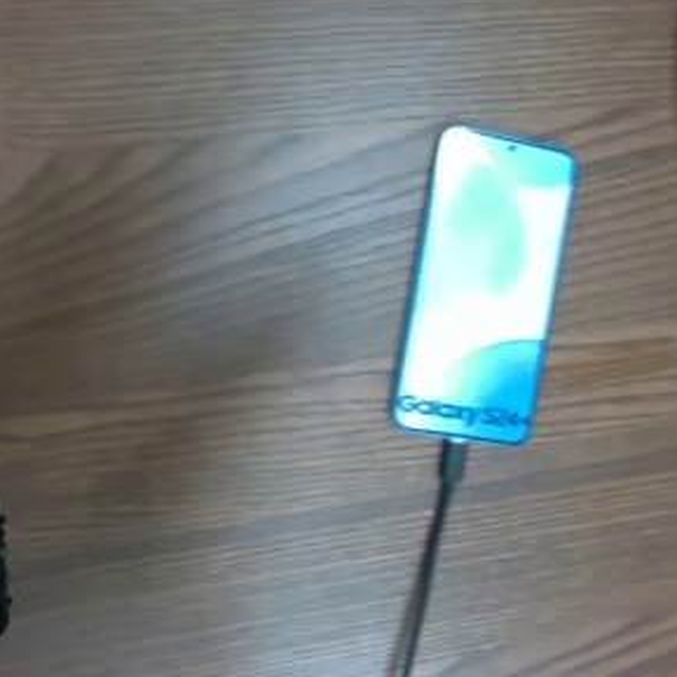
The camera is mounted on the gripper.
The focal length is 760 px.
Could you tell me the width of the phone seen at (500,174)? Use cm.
roughly 7.6 cm

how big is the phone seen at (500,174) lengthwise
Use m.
Around 0.159 m, longest side.

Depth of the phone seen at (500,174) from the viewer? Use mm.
Depth: 396 mm.

